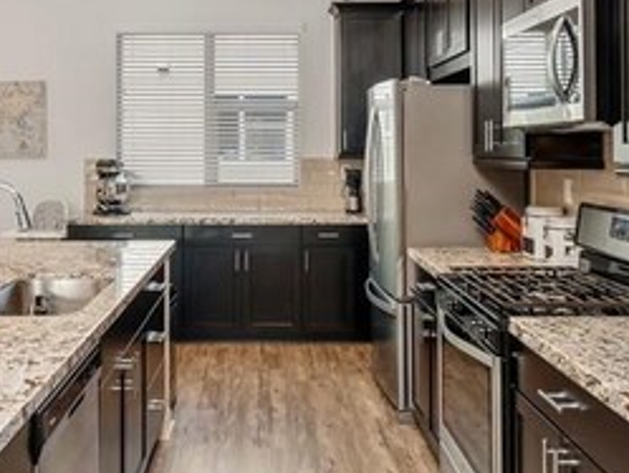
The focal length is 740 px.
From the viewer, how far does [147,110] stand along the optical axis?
5668mm

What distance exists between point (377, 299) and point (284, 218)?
1272mm

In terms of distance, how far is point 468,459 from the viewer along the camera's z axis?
2.55 meters

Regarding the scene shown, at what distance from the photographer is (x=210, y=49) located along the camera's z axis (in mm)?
5637

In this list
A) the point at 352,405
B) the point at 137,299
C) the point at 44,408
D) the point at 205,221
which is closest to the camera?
the point at 44,408

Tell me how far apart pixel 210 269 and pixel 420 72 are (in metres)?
1.99

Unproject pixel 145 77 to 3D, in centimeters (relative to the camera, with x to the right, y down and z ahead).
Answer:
(-135, -126, 563)

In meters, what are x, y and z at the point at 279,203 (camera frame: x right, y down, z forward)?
(-0.30, -0.27, 5.80)

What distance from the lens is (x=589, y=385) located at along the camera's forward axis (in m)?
1.62

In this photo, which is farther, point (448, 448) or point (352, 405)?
point (352, 405)

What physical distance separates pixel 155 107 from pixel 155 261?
9.80 ft

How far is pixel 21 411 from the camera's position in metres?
1.28

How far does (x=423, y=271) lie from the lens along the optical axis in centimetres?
343

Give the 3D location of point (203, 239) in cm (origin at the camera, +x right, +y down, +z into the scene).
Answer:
(-81, 0, 524)

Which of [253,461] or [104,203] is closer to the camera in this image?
[253,461]

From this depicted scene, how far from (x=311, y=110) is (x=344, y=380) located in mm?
2219

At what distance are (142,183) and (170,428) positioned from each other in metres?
2.59

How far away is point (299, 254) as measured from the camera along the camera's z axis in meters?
5.26

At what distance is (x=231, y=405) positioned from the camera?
401 centimetres

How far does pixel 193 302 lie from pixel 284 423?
1704mm

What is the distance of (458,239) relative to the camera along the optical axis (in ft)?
12.1

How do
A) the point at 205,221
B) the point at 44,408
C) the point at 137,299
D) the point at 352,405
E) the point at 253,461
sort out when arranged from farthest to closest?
the point at 205,221, the point at 352,405, the point at 253,461, the point at 137,299, the point at 44,408
